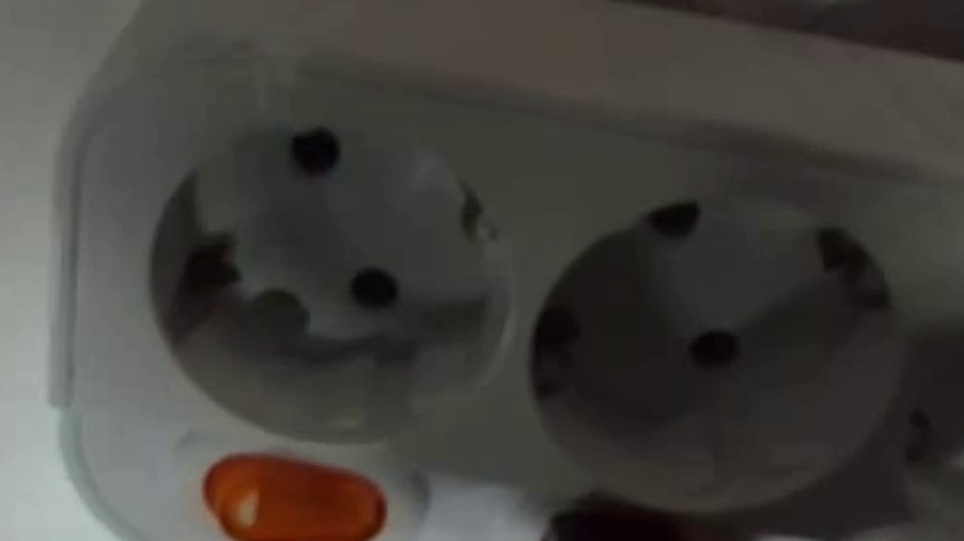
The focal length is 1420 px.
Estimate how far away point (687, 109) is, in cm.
13.7
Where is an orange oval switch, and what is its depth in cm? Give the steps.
Pixel: (284, 501)
Endpoints: (204, 499), (386, 504)
Size in the image = √((386 - 204)² + (504 - 499)²) = 182 px
True size ≈ 2.1 cm
Distance = focal length · true size / size in the image = 1420 · 2.1 / 182 = 16.4 cm
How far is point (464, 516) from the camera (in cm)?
16.6
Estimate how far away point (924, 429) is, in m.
0.16
